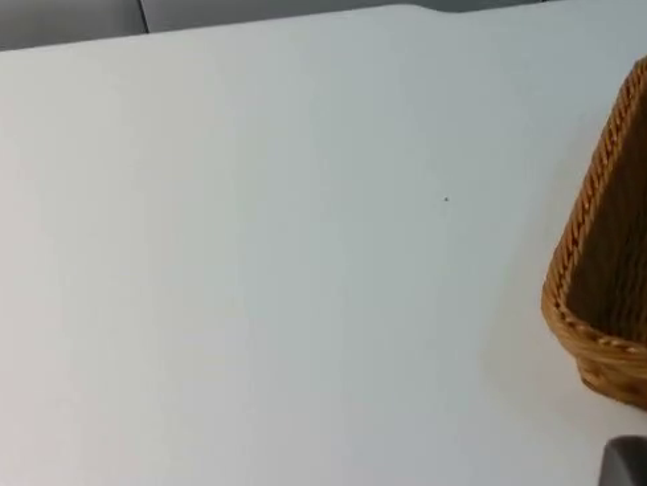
Operator: Work out which of point (479, 295) and point (238, 155) is closer to the camera.
(A) point (238, 155) (B) point (479, 295)
Robot: (B)
Operator: Depth of point (474, 139) from the viewer?
(A) 367 mm (B) 1060 mm (C) 624 mm
Robot: (C)
Operator: Tell me the distance between point (238, 155) and point (588, 474).
(A) 344 mm (B) 199 mm
Robot: (A)
Operator: Work out how far point (365, 435) is from point (36, 477).
(A) 287 mm (B) 180 mm
Robot: (B)
Operator: How far away from the viewer does point (236, 372) sit?
(A) 486 mm (B) 225 mm
Robot: (A)
Operator: What is the depth value of point (36, 477)?
(A) 264 mm (B) 447 mm
Robot: (B)
Operator: Camera distance of point (365, 435)?
(A) 451 mm (B) 238 mm (C) 854 mm (D) 125 mm
Robot: (A)
Operator: How much distance separates the camera from point (588, 474)?
(A) 735 mm (B) 424 mm
Robot: (B)
